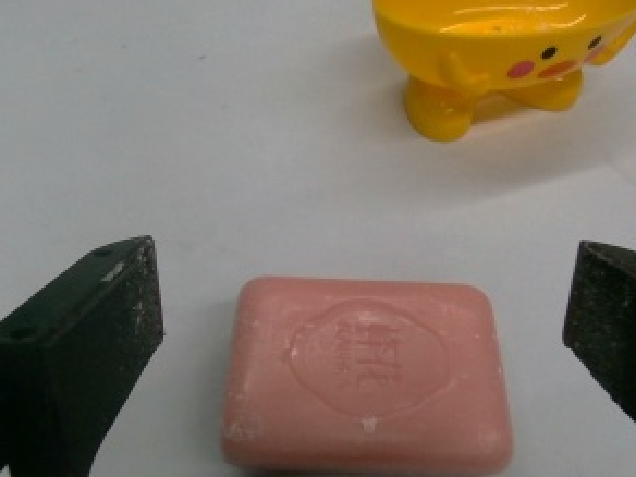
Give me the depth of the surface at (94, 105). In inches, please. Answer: It's about 8.9 inches away.
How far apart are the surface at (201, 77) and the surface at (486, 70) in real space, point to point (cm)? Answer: Straight line: 13.8 centimeters.
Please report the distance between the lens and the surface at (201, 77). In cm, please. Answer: I'd say 23.8 centimeters.
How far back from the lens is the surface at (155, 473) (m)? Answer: Depth: 0.139 meters.
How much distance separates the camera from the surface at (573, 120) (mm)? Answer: 225 millimeters or so.
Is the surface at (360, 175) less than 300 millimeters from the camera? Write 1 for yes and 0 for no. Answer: 1
